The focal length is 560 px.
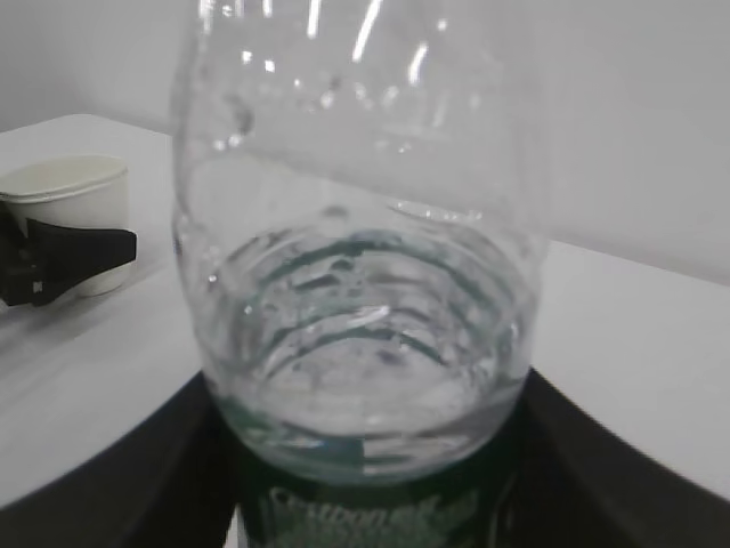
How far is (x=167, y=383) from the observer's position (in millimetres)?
338

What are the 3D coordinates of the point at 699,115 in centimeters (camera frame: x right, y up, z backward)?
(21.9, 9.1, -37.2)

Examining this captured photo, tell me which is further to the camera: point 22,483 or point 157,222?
point 157,222

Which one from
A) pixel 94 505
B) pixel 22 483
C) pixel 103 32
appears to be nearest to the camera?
pixel 94 505

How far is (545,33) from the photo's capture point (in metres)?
0.41

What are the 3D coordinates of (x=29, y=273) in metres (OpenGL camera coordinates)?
(-0.202, -0.012, -0.336)

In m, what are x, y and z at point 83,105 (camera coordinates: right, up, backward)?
(-0.408, 0.212, -0.812)

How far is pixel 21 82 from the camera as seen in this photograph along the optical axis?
2.893 feet

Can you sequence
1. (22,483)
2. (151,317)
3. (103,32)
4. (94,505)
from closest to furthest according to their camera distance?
(94,505) → (22,483) → (151,317) → (103,32)

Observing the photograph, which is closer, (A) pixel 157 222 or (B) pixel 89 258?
(B) pixel 89 258

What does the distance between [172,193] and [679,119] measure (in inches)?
17.70

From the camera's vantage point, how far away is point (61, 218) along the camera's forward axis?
1.186 feet

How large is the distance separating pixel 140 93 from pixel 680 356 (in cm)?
66.3

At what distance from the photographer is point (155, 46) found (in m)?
0.65

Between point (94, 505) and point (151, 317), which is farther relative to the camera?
point (151, 317)

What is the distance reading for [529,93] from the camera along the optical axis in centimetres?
42.6

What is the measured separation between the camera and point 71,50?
76.4 cm

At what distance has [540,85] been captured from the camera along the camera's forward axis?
42.5 cm

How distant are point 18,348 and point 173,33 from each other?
397mm

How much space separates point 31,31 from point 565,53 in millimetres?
754

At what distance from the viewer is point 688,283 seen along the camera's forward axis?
1.372 ft

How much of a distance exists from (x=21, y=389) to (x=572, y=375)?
12.99 inches

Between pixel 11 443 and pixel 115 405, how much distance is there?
0.174 ft
